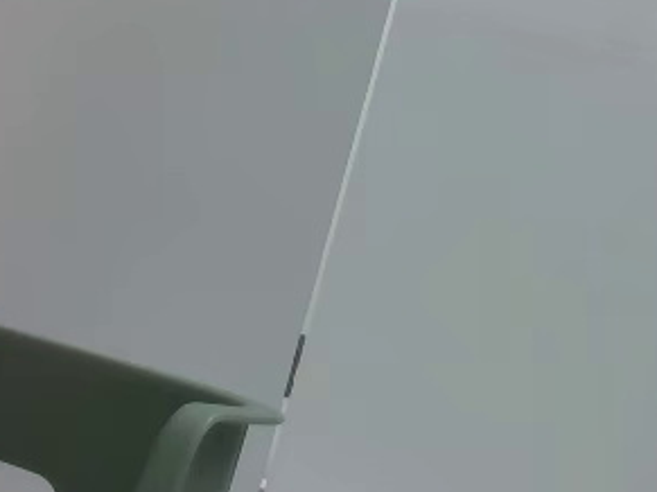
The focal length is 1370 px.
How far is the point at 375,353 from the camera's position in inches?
35.55

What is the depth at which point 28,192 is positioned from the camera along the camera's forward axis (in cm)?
63.7

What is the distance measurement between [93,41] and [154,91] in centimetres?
5.9

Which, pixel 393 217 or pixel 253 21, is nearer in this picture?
pixel 253 21

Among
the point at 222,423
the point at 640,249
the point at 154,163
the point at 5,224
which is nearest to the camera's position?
the point at 222,423

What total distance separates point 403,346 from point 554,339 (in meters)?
0.100

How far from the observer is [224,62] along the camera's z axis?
0.767 meters

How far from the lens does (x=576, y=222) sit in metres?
0.867

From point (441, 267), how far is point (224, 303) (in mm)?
156

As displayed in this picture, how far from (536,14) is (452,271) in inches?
6.88

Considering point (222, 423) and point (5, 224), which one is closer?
point (222, 423)

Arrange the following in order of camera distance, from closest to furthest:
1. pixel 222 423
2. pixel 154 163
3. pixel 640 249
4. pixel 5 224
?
1. pixel 222 423
2. pixel 5 224
3. pixel 154 163
4. pixel 640 249

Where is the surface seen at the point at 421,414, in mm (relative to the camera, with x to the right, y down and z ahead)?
(60, 109, 884)

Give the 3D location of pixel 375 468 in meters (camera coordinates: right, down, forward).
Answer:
(0.031, 0.145, 0.890)

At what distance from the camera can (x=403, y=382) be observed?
2.929 feet

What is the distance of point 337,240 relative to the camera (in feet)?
3.040

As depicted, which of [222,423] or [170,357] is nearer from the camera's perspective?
[222,423]

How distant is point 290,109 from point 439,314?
166 millimetres

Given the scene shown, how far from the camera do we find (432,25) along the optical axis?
926 mm

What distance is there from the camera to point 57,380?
38.4cm

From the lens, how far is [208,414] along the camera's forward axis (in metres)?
0.290

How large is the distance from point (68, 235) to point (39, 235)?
2.2 cm

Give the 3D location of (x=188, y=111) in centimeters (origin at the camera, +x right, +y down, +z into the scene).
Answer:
(-7.5, -7.2, 74.5)
